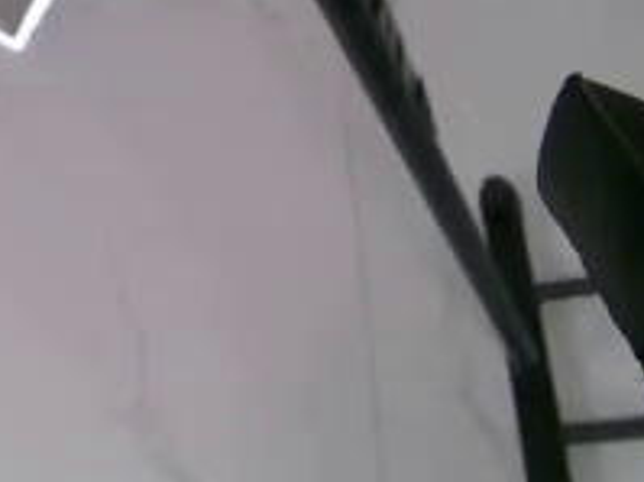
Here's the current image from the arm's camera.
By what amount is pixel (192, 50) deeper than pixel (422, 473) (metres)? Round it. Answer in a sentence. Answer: The front-to-back separation from pixel (422, 473) back to pixel (192, 50) is 0.3 m.
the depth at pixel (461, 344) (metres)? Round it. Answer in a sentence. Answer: The picture puts pixel (461, 344) at a depth of 1.1 m.
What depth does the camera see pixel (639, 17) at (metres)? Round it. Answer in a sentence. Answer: The distance between the lens and pixel (639, 17) is 1.2 m.
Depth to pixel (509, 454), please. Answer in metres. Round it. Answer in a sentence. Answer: The picture puts pixel (509, 454) at a depth of 1.1 m.
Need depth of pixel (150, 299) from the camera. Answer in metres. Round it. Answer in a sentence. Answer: Seen from the camera, pixel (150, 299) lies at a depth of 1.2 m.
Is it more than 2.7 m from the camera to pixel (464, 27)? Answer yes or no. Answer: no
